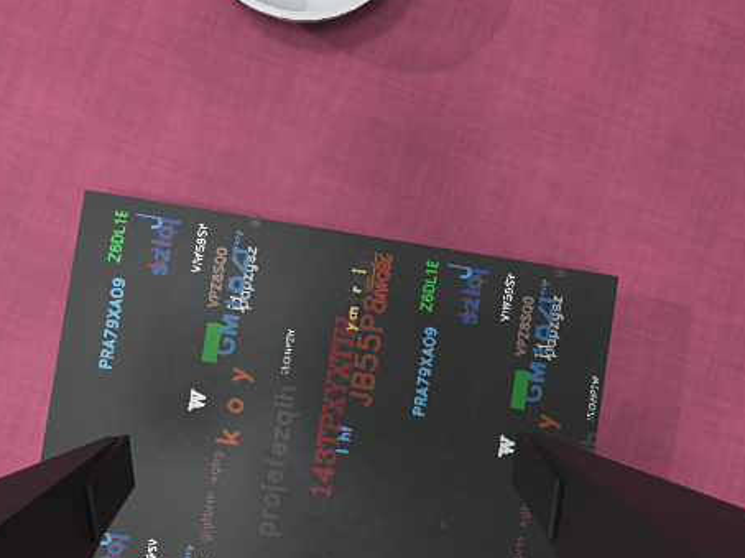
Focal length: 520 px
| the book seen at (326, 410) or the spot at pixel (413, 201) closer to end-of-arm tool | book seen at (326, 410) |
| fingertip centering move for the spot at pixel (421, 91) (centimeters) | 4 right; 10 up |
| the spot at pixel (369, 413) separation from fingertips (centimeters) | 8 |
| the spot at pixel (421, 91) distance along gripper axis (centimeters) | 14 |
